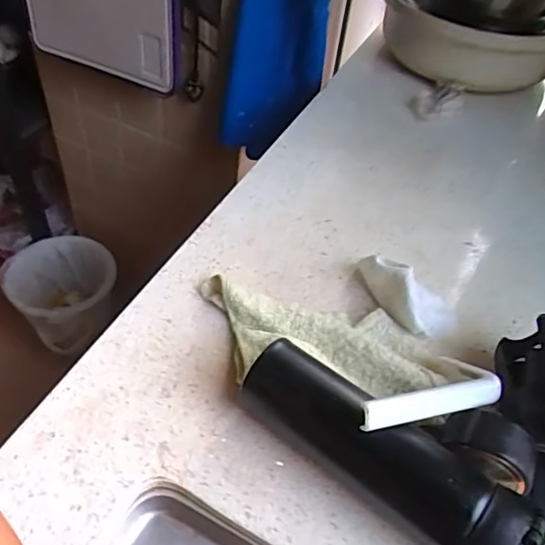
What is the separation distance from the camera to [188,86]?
3.033 ft

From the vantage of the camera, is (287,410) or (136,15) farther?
(136,15)

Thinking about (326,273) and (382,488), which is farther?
(326,273)

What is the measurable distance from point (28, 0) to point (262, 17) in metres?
0.40

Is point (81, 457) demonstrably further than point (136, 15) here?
No

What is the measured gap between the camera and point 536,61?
0.77 meters

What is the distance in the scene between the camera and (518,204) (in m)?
0.66

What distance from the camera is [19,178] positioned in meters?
1.44

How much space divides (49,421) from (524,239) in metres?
0.51

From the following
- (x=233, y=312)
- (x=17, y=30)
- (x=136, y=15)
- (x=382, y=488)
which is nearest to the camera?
(x=382, y=488)

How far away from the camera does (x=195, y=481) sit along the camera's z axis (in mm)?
404

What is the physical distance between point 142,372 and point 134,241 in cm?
90.9

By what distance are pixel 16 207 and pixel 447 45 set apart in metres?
1.23

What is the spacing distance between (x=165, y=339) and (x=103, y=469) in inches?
4.91

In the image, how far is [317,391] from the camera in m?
0.39

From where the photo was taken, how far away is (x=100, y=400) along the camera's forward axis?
440 mm

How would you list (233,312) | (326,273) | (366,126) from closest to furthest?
(233,312) < (326,273) < (366,126)

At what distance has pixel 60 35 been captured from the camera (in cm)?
94.6

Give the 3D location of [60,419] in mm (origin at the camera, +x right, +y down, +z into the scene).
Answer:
(-167, 116, 424)

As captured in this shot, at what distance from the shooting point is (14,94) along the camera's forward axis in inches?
44.67

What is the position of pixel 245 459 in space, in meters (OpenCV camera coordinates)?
(-0.021, 0.144, 0.419)

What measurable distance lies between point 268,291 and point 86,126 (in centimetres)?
80.9

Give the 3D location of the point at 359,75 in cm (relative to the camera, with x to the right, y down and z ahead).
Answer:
(12.2, -27.8, 79.2)
